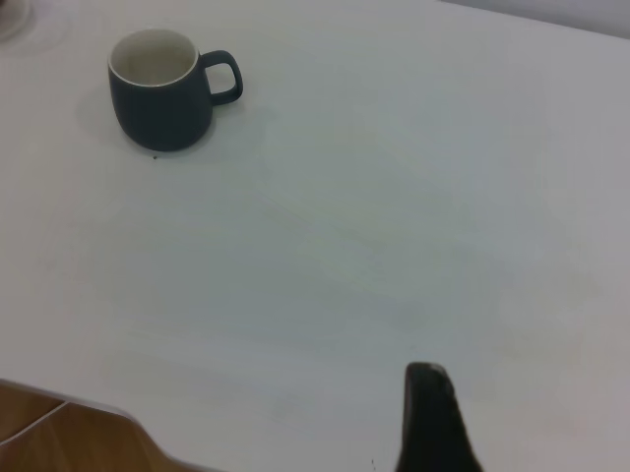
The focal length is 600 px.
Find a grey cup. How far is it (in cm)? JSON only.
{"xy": [157, 108], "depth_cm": 54.1}
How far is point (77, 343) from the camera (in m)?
0.489
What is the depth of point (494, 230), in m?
0.561
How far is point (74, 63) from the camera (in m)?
0.653
